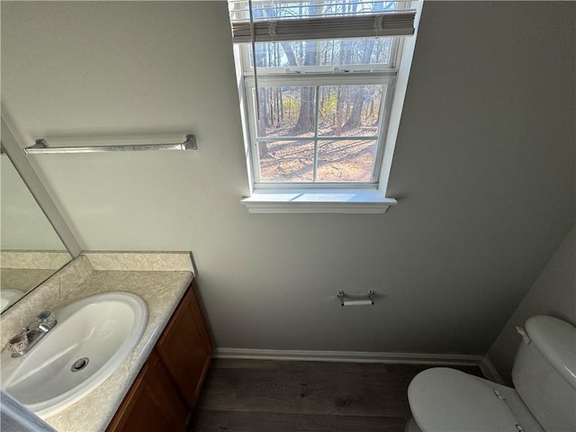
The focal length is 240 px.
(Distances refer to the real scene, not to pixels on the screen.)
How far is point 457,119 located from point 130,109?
3.89ft

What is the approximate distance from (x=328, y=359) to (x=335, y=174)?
1.30 meters

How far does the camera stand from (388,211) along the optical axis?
104 cm

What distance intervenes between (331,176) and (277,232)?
0.37m

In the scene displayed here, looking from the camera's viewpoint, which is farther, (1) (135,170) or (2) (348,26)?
(1) (135,170)

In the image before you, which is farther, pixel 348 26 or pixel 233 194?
pixel 233 194

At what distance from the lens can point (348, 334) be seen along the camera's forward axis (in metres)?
1.50

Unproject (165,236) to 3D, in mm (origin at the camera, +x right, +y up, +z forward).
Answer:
(-603, -99, 1154)

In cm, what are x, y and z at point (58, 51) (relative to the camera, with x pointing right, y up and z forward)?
(-76, 54, 78)

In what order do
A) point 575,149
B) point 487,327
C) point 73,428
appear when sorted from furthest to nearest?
point 487,327 → point 575,149 → point 73,428

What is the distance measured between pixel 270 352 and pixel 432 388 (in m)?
0.97

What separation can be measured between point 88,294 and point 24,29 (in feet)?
3.42

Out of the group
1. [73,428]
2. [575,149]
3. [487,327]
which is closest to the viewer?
[73,428]

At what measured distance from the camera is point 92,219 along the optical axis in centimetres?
111

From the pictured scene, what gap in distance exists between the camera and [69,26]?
2.44ft

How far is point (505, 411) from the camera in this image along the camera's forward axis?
1.03 metres

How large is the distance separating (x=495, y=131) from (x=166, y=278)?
1531 millimetres

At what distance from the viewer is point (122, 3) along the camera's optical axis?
72cm

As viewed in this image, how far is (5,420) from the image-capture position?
1.07 feet

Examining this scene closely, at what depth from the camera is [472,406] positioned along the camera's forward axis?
1.05 m

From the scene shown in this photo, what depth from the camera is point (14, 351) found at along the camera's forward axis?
0.86 m

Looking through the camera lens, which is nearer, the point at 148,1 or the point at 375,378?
the point at 148,1

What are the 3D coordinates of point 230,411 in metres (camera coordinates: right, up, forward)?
(-0.34, -1.17, 1.41)
